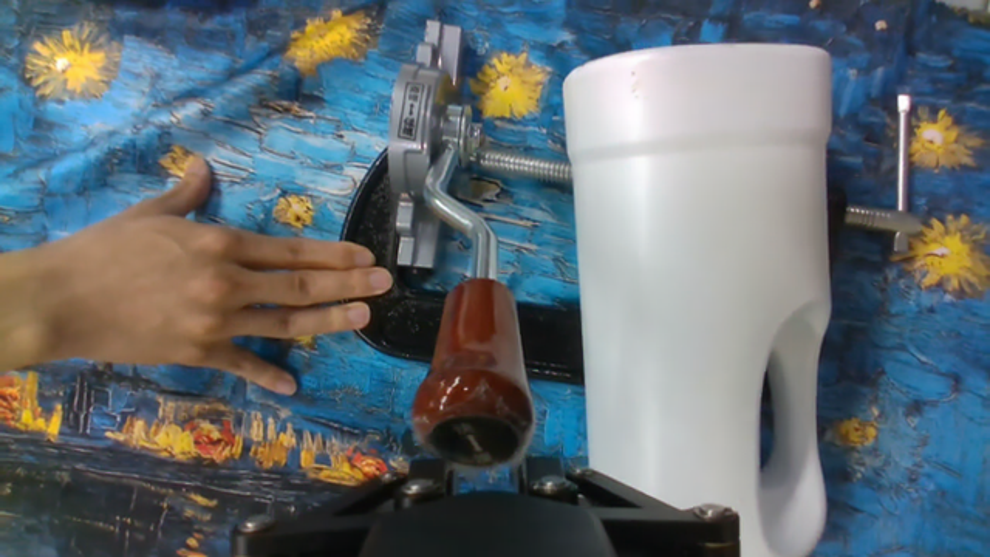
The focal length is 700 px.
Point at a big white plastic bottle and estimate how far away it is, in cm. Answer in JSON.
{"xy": [699, 121], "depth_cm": 30.6}
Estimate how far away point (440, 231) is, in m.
0.437
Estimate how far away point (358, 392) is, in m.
0.436
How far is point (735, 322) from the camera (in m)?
0.320
